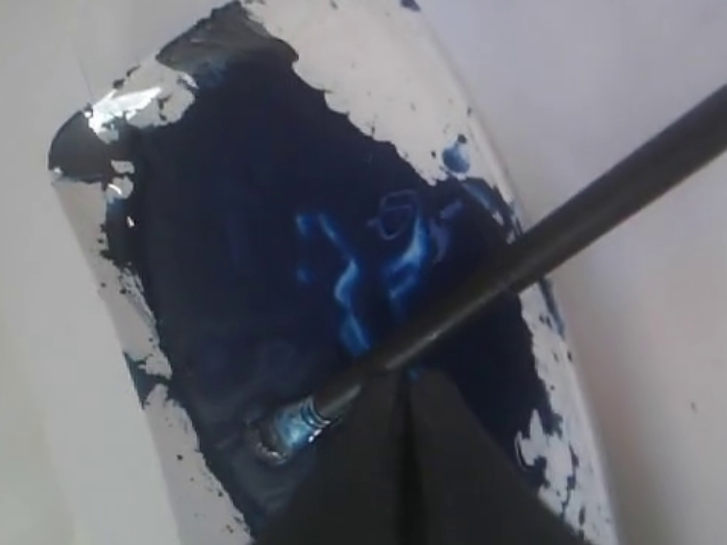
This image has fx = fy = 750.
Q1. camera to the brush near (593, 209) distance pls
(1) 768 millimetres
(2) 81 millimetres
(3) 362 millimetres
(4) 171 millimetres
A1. (4) 171 millimetres

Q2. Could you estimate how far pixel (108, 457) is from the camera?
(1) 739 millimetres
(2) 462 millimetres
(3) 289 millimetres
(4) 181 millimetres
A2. (2) 462 millimetres

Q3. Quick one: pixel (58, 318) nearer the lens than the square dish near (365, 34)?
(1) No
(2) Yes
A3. (1) No

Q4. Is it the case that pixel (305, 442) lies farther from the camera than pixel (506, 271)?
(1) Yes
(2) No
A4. (1) Yes

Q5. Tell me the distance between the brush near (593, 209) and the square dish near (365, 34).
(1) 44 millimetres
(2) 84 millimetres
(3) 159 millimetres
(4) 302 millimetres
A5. (2) 84 millimetres

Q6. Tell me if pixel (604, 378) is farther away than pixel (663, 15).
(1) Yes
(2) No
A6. (1) Yes

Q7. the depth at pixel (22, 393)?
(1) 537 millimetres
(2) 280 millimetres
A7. (1) 537 millimetres

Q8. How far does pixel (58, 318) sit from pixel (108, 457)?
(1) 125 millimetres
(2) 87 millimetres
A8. (2) 87 millimetres

